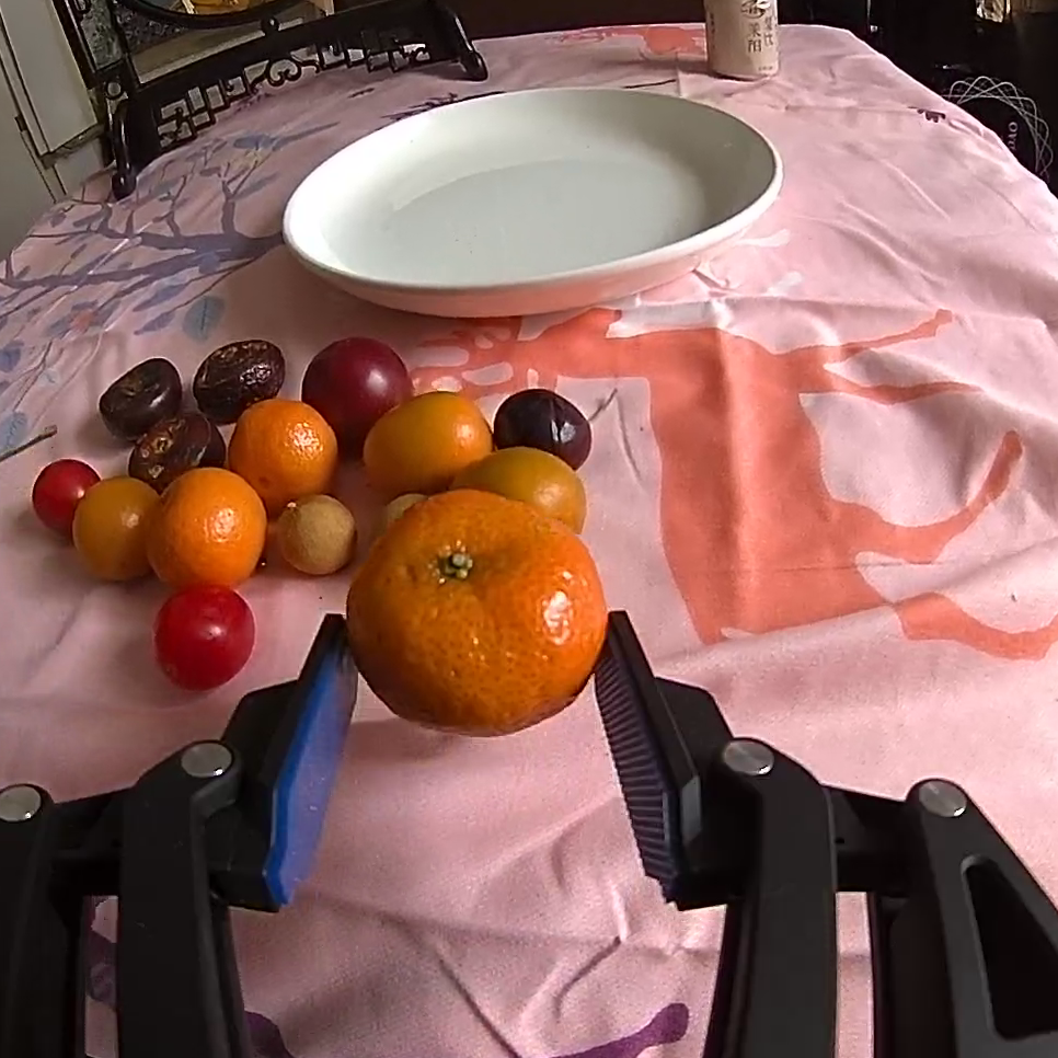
- Is the small orange fruit at x=474, y=613 more than 2 centimetres in width? Yes or no?
- yes
- Depth-wise, which is further back, the white plate at x=559, y=198 or the drink can at x=736, y=4?
- the drink can
- depth of the small orange fruit at x=474, y=613
(Unit: centimetres)
- 9.9 centimetres
